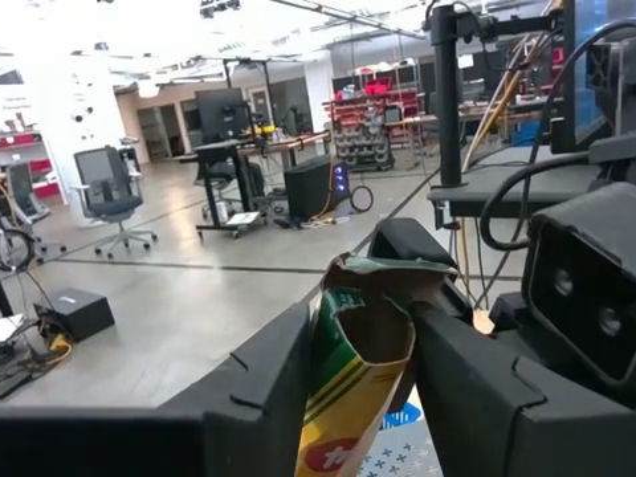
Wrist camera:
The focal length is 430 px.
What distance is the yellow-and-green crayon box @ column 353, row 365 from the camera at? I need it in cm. 9.5 cm
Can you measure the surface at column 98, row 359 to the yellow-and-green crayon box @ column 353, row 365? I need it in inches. 117.0 in
